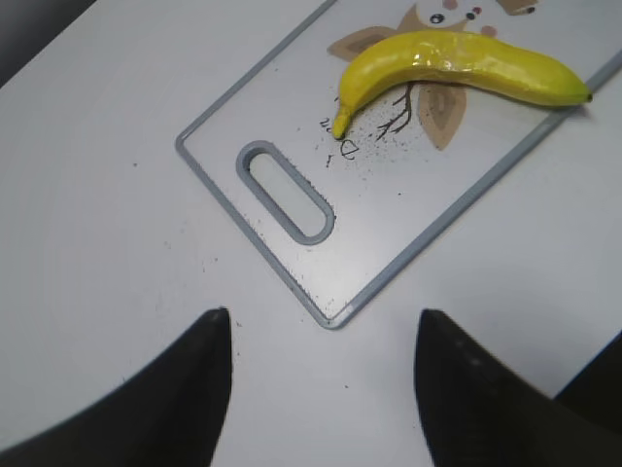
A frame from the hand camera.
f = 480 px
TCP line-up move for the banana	Right: 112 mm; up: 59 mm
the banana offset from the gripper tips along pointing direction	275 mm
